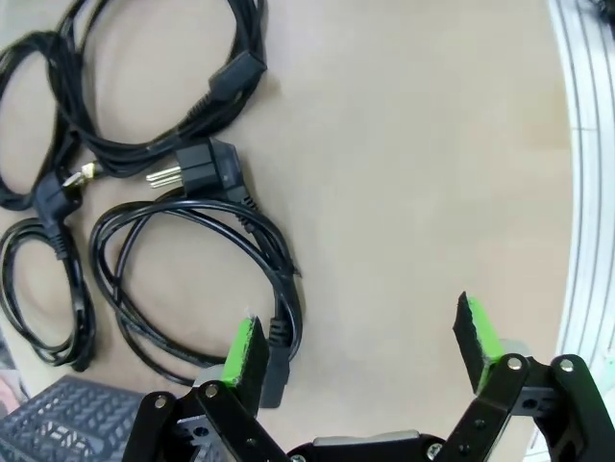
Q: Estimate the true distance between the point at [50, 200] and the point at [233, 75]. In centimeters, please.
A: around 16.7cm
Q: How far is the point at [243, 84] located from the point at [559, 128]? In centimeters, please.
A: around 20.0cm
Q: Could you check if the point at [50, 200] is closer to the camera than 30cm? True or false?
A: true
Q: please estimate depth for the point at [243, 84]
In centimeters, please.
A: around 18.1cm
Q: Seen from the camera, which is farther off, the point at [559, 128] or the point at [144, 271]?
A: the point at [144, 271]
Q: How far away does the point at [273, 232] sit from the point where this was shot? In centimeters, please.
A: around 20.5cm
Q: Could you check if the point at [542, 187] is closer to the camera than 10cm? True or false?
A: false
